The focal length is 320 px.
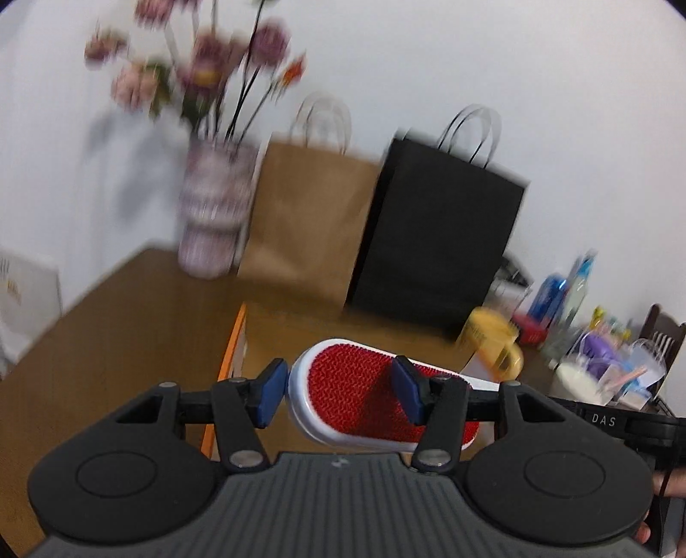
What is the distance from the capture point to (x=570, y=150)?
55.6 cm

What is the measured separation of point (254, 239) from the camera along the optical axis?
1.891ft

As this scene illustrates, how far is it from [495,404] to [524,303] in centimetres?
76.7

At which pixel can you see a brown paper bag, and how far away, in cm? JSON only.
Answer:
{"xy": [305, 215], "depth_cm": 54.8}

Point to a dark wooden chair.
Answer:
(665,331)

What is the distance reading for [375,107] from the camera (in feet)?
1.731

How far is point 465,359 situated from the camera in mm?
430

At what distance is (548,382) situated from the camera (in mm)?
524

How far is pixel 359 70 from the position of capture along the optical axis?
49.4 cm

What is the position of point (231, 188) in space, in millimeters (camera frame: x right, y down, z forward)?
(-178, -158, 477)

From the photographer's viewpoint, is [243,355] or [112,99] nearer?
[243,355]

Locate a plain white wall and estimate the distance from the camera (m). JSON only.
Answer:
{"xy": [472, 65], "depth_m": 0.485}

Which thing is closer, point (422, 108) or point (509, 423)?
point (509, 423)

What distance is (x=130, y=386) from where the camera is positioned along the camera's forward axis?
281 mm

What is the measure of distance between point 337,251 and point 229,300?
0.205 metres

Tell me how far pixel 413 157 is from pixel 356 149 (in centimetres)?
13.1

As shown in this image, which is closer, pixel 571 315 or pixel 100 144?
pixel 100 144

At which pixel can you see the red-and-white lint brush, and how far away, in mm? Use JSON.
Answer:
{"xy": [360, 399], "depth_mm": 132}

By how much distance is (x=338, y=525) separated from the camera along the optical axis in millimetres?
42

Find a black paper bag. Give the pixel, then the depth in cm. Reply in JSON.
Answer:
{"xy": [433, 241], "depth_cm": 53.1}

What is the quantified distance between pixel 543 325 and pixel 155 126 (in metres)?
0.996

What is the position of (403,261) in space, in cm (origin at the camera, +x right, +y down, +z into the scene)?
(10.6, -4.4, 54.3)
